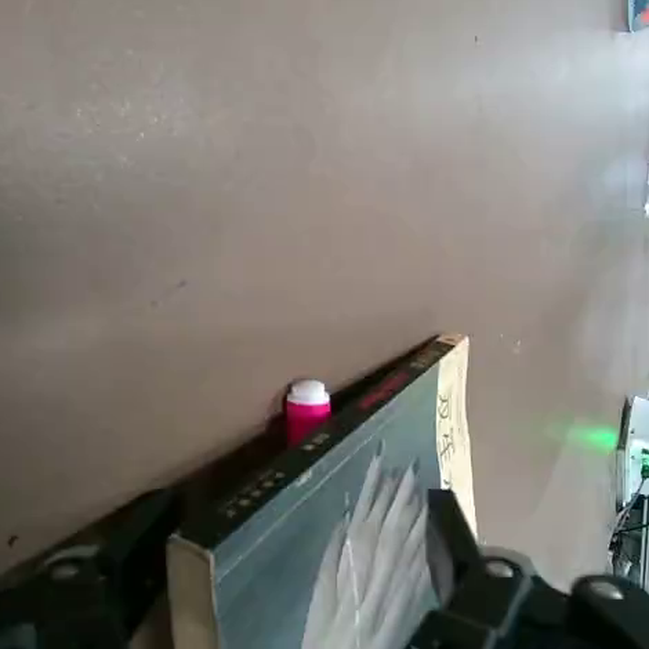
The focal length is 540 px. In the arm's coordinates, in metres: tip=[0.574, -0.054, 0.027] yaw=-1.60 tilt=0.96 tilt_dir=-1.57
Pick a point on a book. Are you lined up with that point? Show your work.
Book: pixel (305, 564)
Going straight down, the gripper lands at: (305, 504)
Error right in the picture ≈ -0.005 m
Error up in the picture ≈ -0.015 m
Picture right, in the arm's axes = (cos(yaw), sin(yaw)) = (cos(-1.60), sin(-1.60)) = (-0.029, -1.000)
Picture up, in the arm's axes = (-sin(yaw), cos(yaw)) = (1.000, -0.029)
Move = error right × picture right + error up × picture up = -0.005 × (-0.029, -1.000) + (-0.015) × (1.000, -0.029) = (-0.015, 0.005) m
Goal = tip + move = (0.574, -0.054) + (-0.015, 0.005) = (0.559, -0.049) m
Length of the move = √((-0.015)² + 0.005²) = 0.016 m
Lined up (within 0.02 m)? 0.016 < 0.02, so yes
